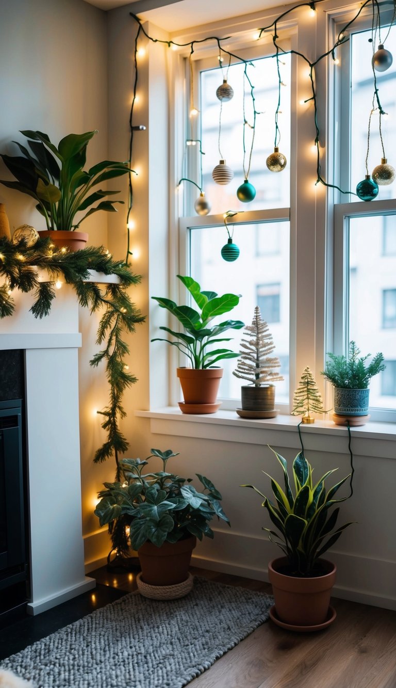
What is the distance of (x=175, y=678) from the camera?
6.72ft

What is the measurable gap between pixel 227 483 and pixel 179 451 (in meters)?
0.29

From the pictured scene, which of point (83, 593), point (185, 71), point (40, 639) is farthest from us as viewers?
point (185, 71)

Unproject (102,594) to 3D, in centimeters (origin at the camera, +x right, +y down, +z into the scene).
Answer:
(-41, 107, 269)

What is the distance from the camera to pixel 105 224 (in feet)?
10.5

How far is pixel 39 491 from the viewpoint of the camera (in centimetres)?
256

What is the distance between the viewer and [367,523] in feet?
8.40

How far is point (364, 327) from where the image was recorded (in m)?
2.79

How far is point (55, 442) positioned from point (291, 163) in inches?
64.9

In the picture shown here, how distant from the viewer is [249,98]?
122 inches

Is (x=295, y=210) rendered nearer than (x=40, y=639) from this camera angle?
No

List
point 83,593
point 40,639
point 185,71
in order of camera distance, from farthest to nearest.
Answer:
point 185,71
point 83,593
point 40,639

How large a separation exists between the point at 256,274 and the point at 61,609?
68.4 inches

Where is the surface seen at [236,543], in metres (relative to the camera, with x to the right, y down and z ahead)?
(0.18, 0.92, 2.90)

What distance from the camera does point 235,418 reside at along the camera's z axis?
2.89 m

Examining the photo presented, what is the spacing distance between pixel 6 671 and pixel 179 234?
2129 millimetres

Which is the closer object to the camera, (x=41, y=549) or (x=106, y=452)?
(x=41, y=549)

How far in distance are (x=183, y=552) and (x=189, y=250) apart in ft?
4.92

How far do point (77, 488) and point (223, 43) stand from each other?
87.8 inches

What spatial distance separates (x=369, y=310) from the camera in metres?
2.78

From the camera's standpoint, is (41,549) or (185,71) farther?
(185,71)

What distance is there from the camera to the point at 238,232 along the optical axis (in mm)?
3141

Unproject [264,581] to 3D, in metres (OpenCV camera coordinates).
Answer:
(0.30, 1.05, 2.80)
